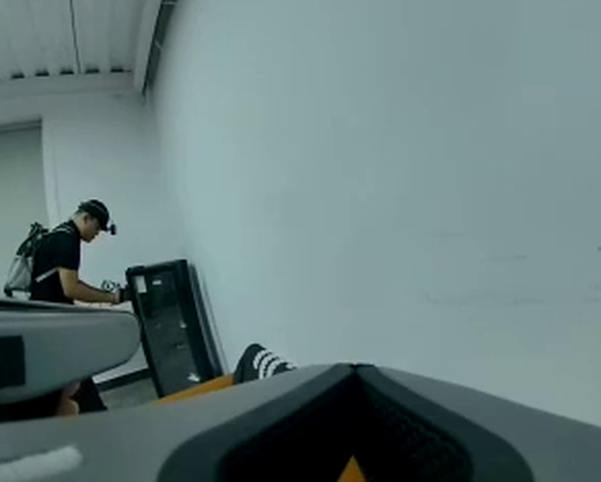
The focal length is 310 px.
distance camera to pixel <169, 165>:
2.199 meters
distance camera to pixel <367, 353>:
0.632 meters
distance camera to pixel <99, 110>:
2.476 meters
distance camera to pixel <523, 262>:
0.315 meters
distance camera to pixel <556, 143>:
0.252 meters
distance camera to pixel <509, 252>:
0.329 meters
